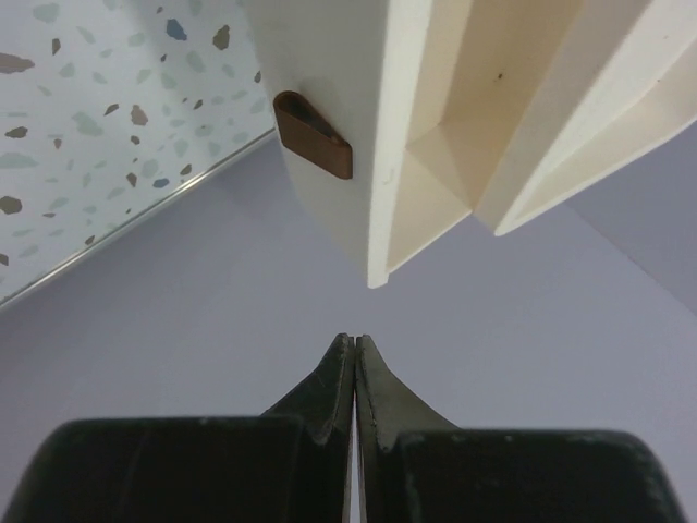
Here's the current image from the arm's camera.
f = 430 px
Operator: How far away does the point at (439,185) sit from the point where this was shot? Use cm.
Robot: 28.8
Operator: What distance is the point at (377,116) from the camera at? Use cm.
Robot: 11.6
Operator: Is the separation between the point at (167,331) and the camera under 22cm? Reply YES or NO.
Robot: NO
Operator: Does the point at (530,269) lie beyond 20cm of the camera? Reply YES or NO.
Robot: YES
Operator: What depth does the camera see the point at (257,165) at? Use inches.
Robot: 19.5
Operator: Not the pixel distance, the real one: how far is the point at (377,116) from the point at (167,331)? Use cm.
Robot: 39.1
